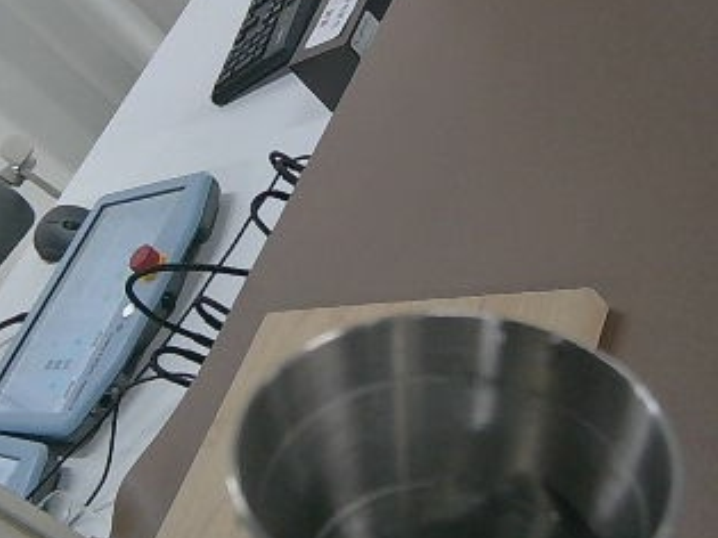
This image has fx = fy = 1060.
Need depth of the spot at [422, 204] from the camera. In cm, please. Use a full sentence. The picture puts the spot at [422, 204] at a depth of 65.5 cm.
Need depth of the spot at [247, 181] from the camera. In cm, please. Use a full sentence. The picture puts the spot at [247, 181] at a depth of 107.1 cm.
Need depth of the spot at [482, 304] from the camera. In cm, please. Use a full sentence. The picture puts the spot at [482, 304] at a depth of 54.0 cm.
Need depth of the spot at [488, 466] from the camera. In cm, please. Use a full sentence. The picture puts the spot at [488, 466] at a depth of 18.4 cm.
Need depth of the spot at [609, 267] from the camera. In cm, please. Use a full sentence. The picture puts the spot at [609, 267] at a depth of 51.9 cm.
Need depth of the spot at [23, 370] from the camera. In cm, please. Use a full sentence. The picture puts the spot at [23, 370] at a depth of 108.2 cm.
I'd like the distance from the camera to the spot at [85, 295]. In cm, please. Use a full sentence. The estimated depth of the spot at [85, 295] from the camera is 109.2 cm.
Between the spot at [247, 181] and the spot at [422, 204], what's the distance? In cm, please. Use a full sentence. The vector from the spot at [247, 181] to the spot at [422, 204] has a length of 44.6 cm.
